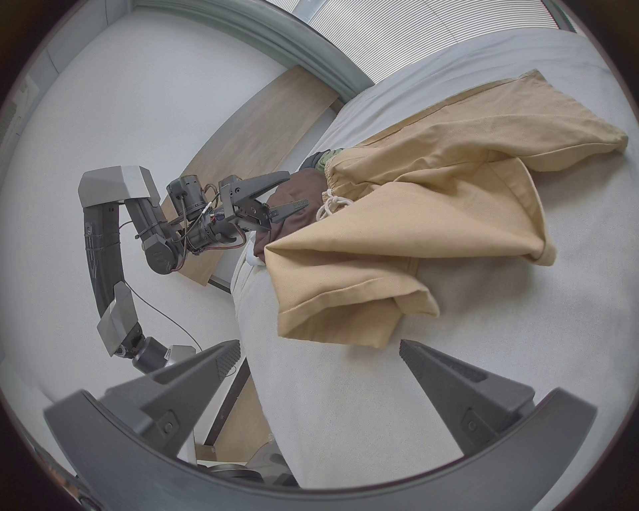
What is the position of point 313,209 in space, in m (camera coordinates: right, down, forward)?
(-0.013, -0.106, 0.386)

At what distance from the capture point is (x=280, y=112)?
837 mm

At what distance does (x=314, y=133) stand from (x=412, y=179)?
1044 millimetres

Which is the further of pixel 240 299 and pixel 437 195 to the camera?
pixel 240 299

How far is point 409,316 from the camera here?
0.14 m

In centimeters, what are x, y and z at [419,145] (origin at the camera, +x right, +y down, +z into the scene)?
(11.0, -12.0, 15.3)

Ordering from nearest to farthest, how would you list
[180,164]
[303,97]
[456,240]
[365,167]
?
1. [456,240]
2. [365,167]
3. [180,164]
4. [303,97]

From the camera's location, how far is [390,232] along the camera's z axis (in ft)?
0.31

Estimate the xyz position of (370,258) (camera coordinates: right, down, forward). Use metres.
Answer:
(0.033, 0.002, 0.109)

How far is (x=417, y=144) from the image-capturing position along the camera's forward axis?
15.4 centimetres

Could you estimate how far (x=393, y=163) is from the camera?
0.611 feet

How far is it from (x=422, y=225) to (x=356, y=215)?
4.2 cm

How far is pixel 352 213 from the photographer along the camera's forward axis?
0.384 feet

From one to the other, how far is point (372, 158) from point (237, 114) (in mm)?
988

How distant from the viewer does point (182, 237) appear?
231 millimetres

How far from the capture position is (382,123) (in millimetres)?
370

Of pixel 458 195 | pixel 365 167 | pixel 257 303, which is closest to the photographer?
pixel 458 195

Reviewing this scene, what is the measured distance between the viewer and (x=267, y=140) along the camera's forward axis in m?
0.83

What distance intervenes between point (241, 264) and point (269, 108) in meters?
0.91

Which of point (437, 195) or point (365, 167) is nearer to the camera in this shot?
point (437, 195)

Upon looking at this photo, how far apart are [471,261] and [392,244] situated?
0.09m

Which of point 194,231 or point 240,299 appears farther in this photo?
point 240,299

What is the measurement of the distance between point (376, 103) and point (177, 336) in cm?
144.8
